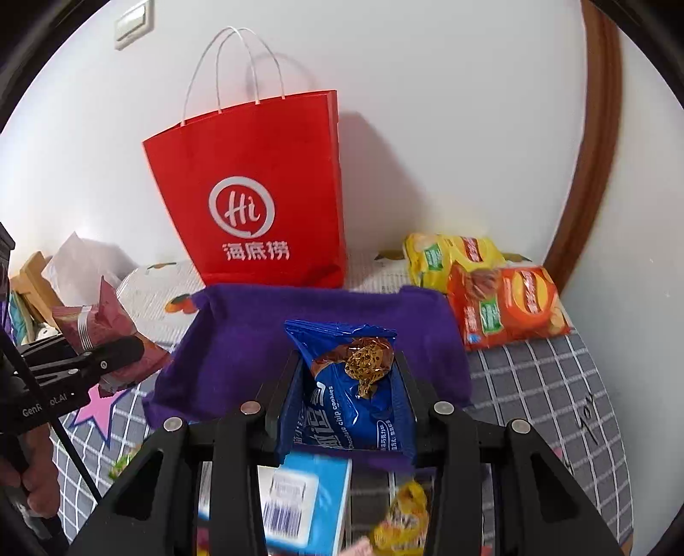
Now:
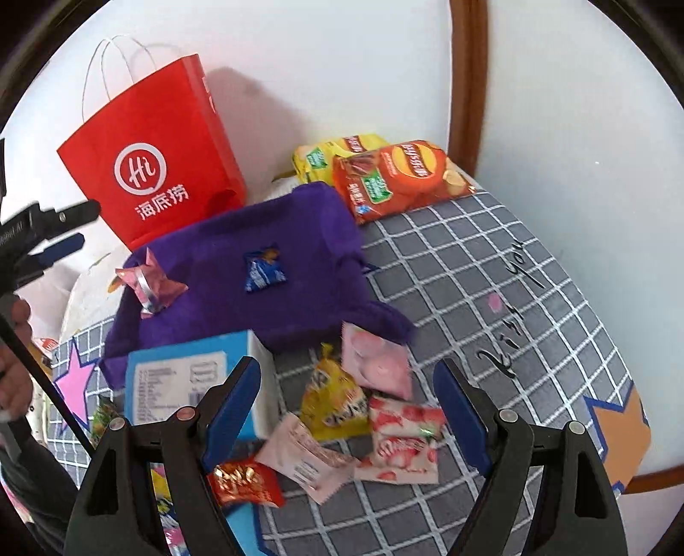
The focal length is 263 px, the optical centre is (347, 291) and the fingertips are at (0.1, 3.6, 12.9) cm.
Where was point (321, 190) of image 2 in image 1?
[436, 303]
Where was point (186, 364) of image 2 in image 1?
[268, 473]
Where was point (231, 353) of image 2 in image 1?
[324, 482]
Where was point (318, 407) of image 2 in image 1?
[394, 539]
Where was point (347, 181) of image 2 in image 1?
[464, 301]
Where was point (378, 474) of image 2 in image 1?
out of view
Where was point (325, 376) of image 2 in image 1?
[415, 520]
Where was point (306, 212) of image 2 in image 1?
[414, 321]
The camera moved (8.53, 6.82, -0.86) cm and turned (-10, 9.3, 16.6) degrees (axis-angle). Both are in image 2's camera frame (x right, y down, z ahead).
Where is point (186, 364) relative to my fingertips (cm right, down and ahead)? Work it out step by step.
Match in image 1: (268, 473)
Lens distortion: too large to triangulate
Estimated depth ≈ 18.8 cm
Right of the camera ≈ -13.7 cm
Down from the camera ≈ 6.3 cm
Offset = (right, down, depth) − fingertips = (-13.7, 6.3, 18.8) − (0.1, 3.6, 12.9) = (-13.8, 2.7, 5.9) cm
Would closing now pinch that exact spot? no
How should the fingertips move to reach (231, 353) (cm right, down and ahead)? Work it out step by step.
Match in image 1: (324, 482)
Lens distortion: too large to triangulate
Estimated depth ≈ 19.2 cm
Right of the camera ≈ -9.2 cm
Down from the camera ≈ 5.0 cm
Offset = (right, down, depth) − fingertips = (-9.2, 5.0, 19.2) − (0.1, 3.6, 12.9) = (-9.3, 1.4, 6.3) cm
Would closing now pinch that exact spot? no
